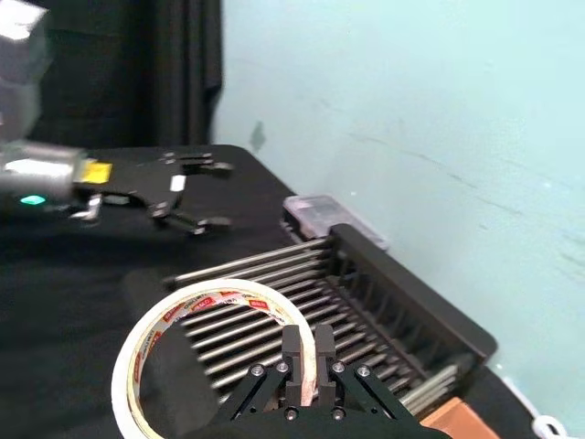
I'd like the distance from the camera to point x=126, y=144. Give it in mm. 1035 mm
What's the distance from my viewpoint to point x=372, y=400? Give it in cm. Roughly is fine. 14 cm
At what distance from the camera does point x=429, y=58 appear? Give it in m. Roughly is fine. 0.42 m
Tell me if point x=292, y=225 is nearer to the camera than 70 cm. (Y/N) Y
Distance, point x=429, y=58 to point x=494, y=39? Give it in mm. 79 mm
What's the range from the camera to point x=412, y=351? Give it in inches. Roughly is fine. 15 in
